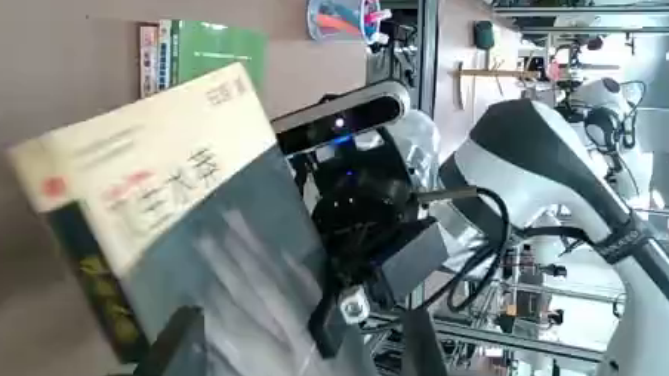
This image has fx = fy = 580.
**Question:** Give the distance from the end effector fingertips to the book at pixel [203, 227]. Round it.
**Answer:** About 5 in straight-line.

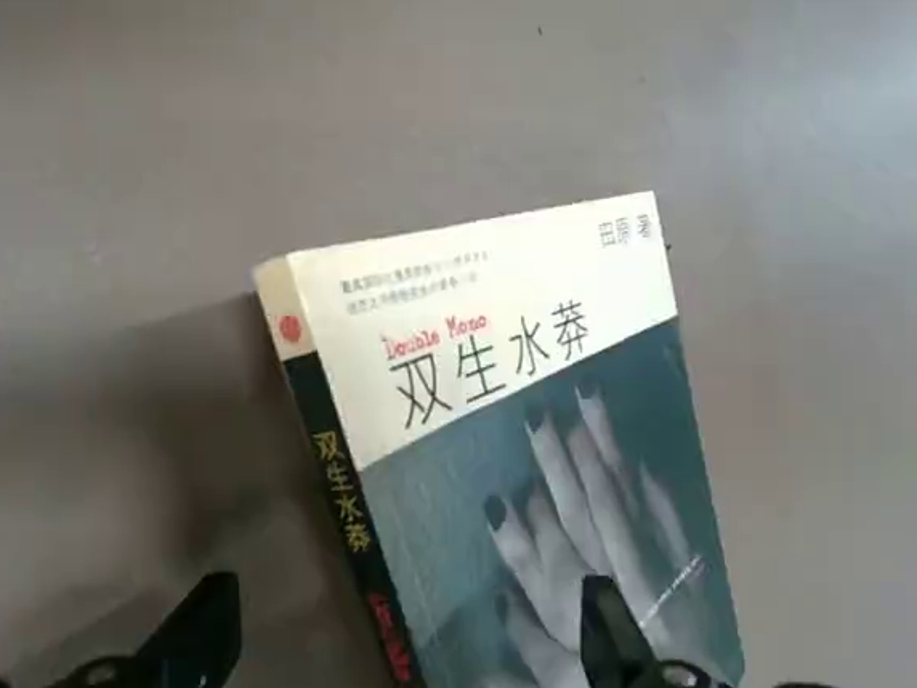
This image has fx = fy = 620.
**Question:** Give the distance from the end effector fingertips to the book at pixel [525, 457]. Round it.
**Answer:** About 2 in straight-line.

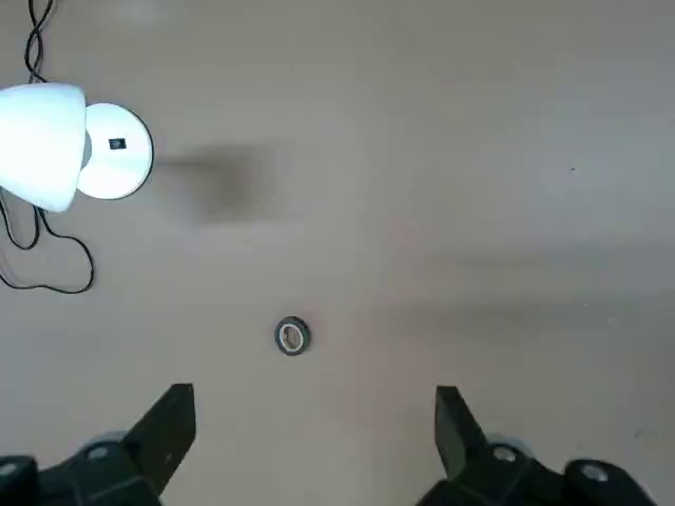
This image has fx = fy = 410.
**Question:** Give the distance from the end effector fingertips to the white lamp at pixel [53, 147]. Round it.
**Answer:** About 12 in straight-line.

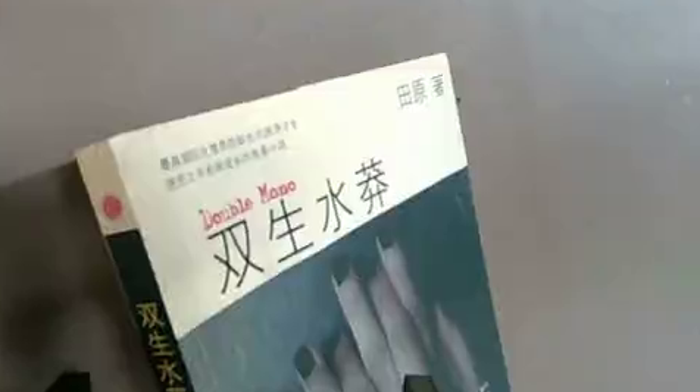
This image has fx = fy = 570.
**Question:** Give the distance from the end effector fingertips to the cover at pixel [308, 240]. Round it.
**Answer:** About 2 in straight-line.

